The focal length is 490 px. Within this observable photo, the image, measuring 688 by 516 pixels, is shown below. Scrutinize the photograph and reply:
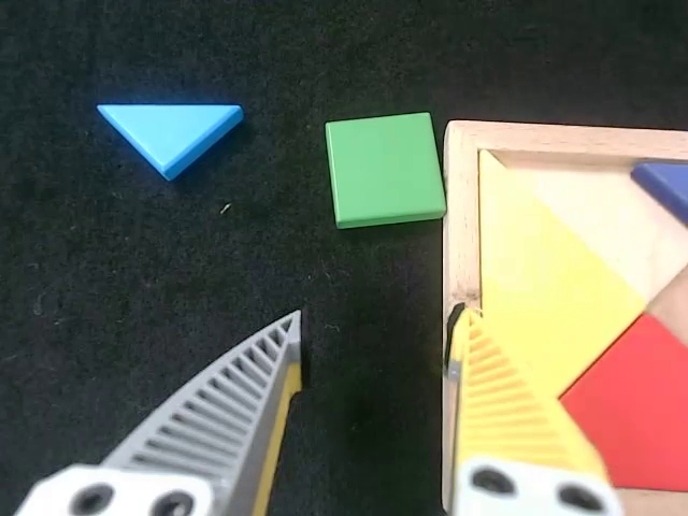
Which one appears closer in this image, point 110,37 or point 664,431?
point 664,431

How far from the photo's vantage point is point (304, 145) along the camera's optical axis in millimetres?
167

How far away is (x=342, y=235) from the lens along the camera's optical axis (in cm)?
15.9

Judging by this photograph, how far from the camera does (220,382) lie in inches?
3.88

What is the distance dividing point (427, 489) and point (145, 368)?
90 mm

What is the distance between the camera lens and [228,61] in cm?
17.4

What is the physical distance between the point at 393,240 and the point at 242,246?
0.161ft

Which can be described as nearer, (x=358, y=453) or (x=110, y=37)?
(x=358, y=453)

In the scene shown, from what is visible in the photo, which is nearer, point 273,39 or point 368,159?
point 368,159

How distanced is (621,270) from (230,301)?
0.398ft

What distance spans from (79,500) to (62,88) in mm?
149

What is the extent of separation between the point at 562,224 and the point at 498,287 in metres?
0.029

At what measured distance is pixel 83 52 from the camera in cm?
17.5

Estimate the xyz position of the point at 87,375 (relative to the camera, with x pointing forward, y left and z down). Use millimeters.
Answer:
(148, 74, 37)

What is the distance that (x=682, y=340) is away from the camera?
14.2cm

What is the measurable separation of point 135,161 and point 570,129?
145 mm

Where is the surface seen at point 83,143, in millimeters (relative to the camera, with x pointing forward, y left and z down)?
(166, 84, -37)

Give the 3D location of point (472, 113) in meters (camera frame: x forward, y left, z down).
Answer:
(0.170, -0.048, -0.048)

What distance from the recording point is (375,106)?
17.0 centimetres

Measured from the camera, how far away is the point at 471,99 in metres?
0.171

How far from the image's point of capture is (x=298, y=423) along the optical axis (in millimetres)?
145
